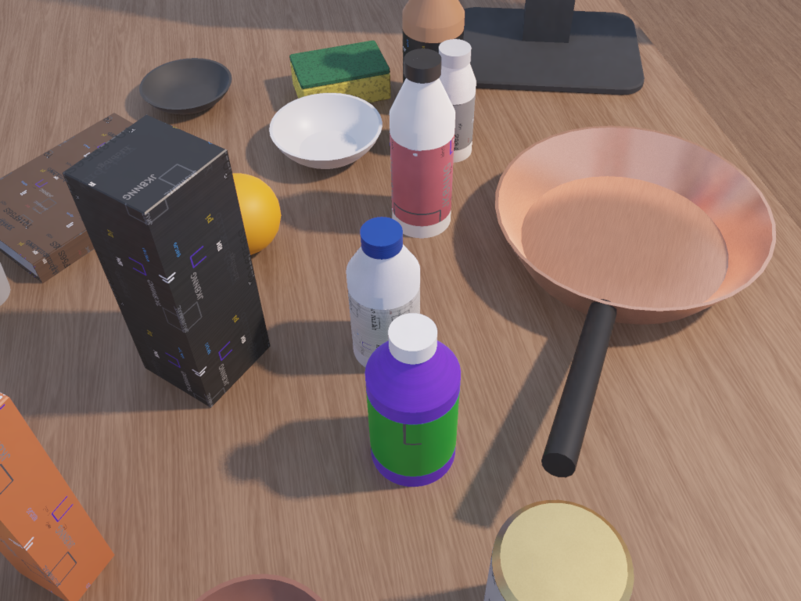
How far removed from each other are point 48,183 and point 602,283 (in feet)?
1.733

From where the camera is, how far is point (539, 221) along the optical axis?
74.2cm

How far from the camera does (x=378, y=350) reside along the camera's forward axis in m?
0.514

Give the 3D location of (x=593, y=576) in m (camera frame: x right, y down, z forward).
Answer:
(0.100, 0.142, 0.407)

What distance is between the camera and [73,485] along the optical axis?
0.569 metres

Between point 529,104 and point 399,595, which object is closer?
point 399,595

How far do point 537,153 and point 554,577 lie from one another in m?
0.452

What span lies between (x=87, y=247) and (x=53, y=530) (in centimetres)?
32.9

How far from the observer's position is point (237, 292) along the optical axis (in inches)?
22.71

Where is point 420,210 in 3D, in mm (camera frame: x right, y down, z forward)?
(18, -81, 709)

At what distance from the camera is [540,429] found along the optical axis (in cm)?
59.5

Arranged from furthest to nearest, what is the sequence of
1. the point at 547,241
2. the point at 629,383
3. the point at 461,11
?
1. the point at 461,11
2. the point at 547,241
3. the point at 629,383

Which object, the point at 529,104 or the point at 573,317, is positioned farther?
the point at 529,104

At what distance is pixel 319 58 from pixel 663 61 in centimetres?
40.3

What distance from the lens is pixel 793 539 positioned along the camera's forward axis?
53.4cm

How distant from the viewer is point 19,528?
43.5cm

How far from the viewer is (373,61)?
86.6 cm
